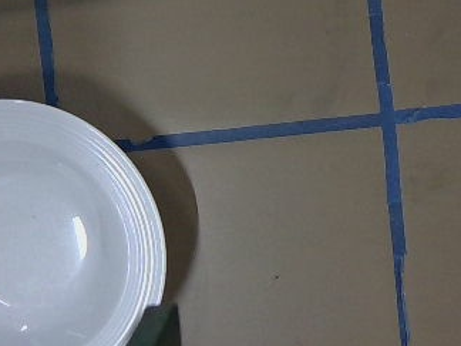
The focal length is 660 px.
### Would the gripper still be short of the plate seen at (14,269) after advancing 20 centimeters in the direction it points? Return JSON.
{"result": true}

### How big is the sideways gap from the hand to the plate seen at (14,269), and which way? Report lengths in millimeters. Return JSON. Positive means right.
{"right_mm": -248}

